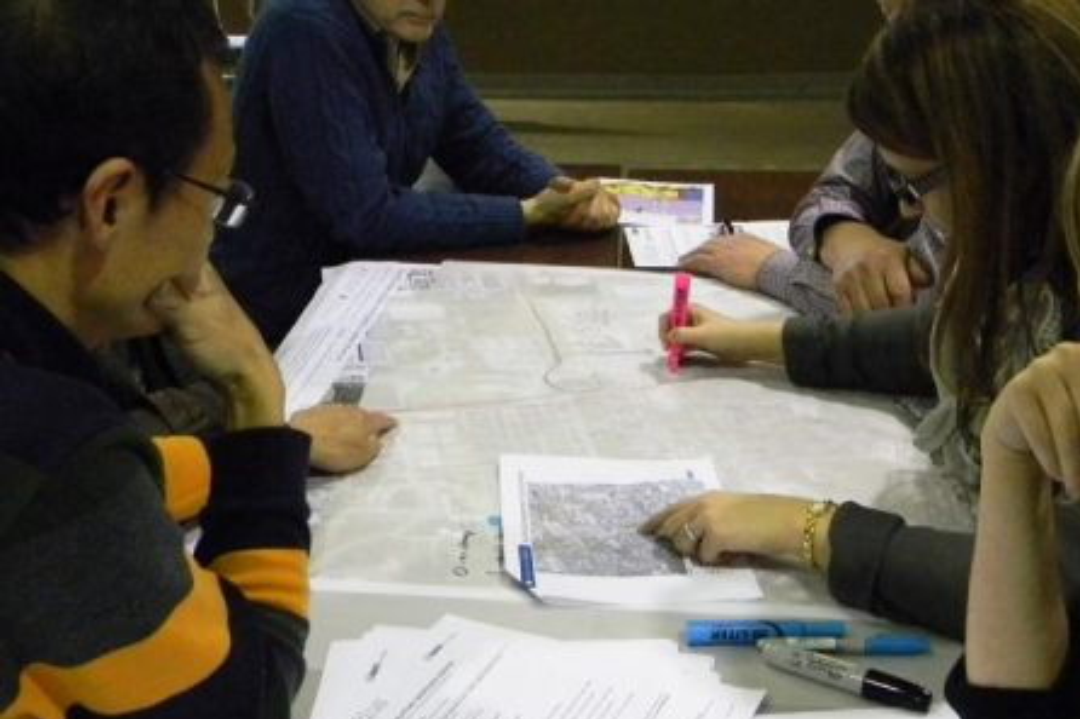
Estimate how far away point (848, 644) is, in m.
1.075
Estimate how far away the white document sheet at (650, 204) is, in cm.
222.9
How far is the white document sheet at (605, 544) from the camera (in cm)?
123.4
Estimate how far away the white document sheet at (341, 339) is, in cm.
168.2
